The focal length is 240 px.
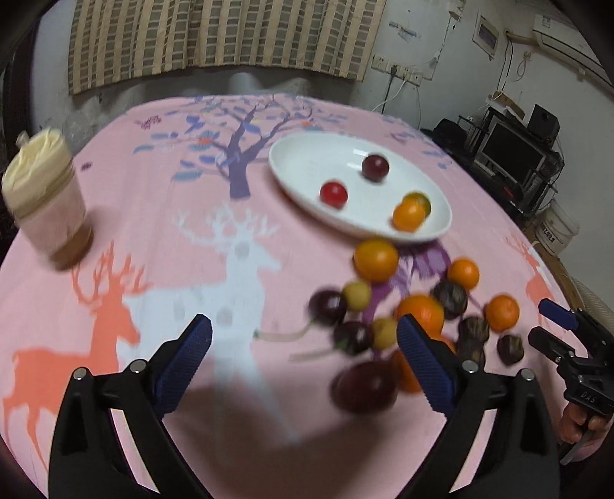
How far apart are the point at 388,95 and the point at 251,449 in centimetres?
144.1

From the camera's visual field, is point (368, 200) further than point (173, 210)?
Yes

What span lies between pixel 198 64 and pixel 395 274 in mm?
989

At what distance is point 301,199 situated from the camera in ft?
0.714

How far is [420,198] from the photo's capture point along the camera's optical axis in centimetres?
26.1

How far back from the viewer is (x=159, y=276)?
16.8cm

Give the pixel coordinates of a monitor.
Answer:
[514, 154]

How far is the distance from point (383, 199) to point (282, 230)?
0.159 m

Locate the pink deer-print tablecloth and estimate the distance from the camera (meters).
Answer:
(192, 269), 0.182 meters

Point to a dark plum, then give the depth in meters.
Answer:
(375,168), 0.314 meters

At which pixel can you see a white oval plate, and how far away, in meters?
(307, 161), 0.327 meters

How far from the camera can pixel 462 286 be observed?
0.658ft

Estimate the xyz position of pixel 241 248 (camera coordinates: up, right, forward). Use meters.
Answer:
(0.004, -0.056, 0.206)

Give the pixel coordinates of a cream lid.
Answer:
(46, 200)

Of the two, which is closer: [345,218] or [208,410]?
[208,410]

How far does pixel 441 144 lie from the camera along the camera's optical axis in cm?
104.8

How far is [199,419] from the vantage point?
0.353ft

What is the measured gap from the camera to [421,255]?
0.250 m

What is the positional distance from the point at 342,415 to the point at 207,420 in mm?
87

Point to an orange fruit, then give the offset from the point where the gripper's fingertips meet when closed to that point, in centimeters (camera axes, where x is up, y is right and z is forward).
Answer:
[409, 216], offset (7.5, 11.6, 10.9)

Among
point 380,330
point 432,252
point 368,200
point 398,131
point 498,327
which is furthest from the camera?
point 398,131

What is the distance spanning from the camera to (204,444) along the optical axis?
9.7cm

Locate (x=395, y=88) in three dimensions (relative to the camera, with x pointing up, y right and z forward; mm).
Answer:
(913, 511, 1003)
